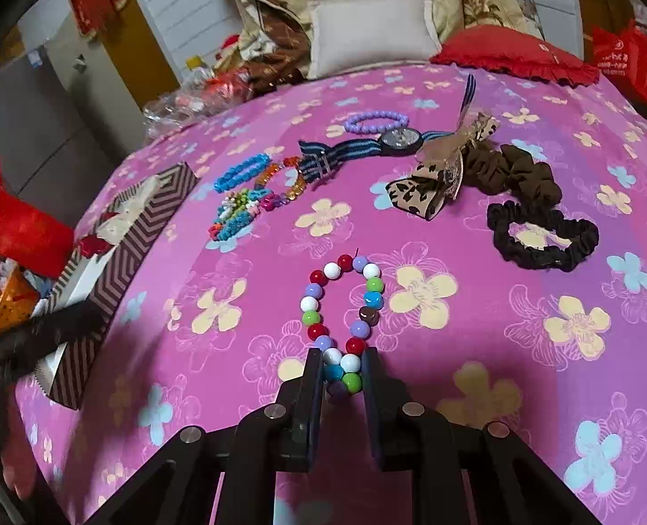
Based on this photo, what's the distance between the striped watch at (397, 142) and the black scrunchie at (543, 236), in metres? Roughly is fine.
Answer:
Roughly 0.15 m.
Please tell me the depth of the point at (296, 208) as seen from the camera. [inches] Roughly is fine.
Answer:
Roughly 9 in from the viewpoint.
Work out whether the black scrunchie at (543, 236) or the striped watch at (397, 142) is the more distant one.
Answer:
I'd go with the striped watch.
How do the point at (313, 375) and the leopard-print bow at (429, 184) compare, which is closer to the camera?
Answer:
the point at (313, 375)
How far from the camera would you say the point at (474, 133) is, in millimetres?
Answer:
It's roughly 177 mm from the lens.
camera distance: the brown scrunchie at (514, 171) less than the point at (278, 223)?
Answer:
yes
